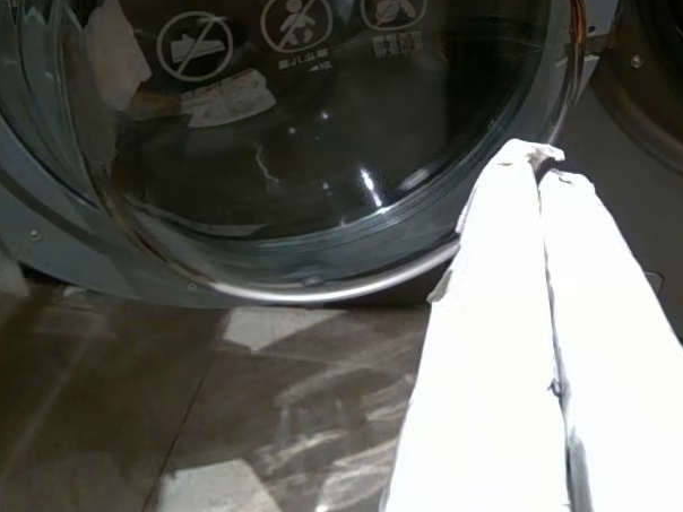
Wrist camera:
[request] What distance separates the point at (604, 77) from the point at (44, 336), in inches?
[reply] 32.7
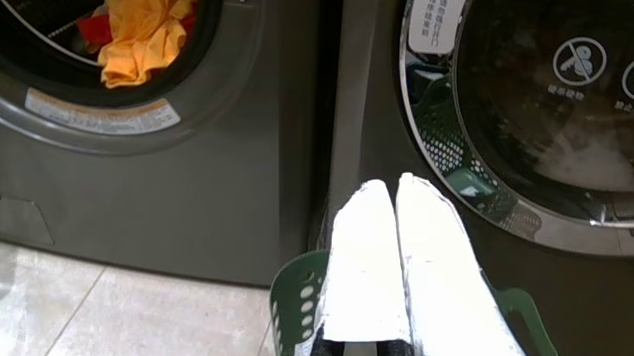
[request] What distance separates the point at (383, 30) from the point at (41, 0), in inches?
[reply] 28.1
